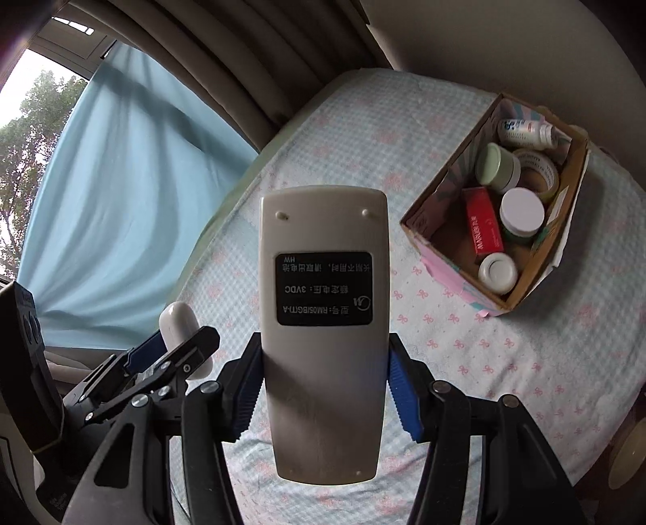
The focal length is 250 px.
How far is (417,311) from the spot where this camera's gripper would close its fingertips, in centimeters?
26.6

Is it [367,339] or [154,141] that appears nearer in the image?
[367,339]

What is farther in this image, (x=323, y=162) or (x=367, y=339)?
(x=323, y=162)

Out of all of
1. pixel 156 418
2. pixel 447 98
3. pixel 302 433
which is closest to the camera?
pixel 156 418

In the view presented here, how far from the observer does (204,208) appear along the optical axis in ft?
2.839

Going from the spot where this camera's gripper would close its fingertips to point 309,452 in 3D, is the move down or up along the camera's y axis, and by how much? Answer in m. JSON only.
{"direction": "down", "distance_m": 0.050}

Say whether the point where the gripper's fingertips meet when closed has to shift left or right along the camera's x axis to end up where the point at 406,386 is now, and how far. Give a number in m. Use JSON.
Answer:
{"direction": "right", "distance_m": 0.029}

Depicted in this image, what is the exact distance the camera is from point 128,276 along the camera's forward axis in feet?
2.541

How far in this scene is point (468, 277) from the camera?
0.240 meters

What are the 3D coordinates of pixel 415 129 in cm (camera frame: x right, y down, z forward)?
(18.8, -30.1, 41.9)

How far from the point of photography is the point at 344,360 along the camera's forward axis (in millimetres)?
100

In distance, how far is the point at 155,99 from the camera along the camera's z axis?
496mm

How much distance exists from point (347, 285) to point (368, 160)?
437mm

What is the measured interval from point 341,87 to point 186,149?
55.1 centimetres

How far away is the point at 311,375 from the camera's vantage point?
0.101 metres

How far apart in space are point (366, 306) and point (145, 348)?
178 millimetres

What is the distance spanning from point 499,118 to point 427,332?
38.3 centimetres

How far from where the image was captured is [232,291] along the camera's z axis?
56.0 cm

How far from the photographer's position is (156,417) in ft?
0.200

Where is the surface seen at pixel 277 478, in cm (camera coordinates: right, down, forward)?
(-9.5, 42.2, 38.4)

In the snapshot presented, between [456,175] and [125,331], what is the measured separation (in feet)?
4.391

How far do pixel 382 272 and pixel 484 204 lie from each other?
0.984ft

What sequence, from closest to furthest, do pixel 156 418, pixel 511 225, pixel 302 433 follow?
pixel 156 418 < pixel 302 433 < pixel 511 225

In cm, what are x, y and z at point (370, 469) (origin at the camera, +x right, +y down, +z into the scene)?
(2.4, 10.0, 9.8)

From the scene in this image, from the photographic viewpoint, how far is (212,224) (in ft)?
2.221

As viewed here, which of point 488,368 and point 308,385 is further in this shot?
point 488,368

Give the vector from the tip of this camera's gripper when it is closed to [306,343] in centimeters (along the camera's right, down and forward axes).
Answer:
(-0.8, -0.8, -2.8)
